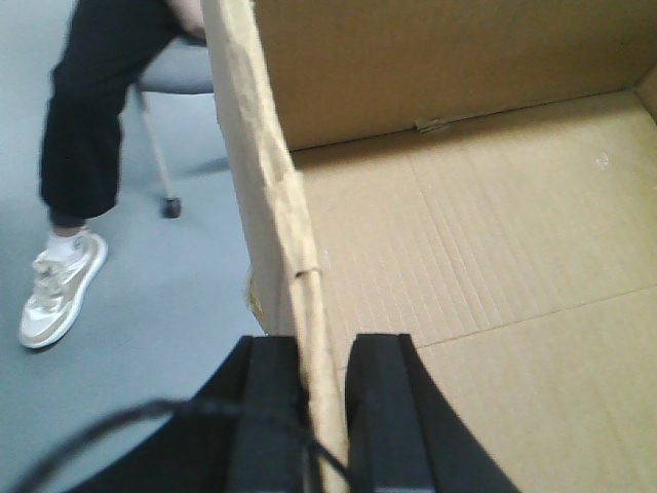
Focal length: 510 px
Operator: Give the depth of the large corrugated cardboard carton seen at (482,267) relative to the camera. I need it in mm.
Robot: 319 millimetres
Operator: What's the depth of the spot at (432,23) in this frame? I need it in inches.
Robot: 10.6 inches
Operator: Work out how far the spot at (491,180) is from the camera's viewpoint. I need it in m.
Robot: 0.346 metres
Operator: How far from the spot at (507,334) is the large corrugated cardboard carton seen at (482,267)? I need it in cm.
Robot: 4.3 centimetres
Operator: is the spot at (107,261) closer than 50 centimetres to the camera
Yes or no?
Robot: no
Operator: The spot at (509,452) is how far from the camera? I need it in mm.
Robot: 273 millimetres
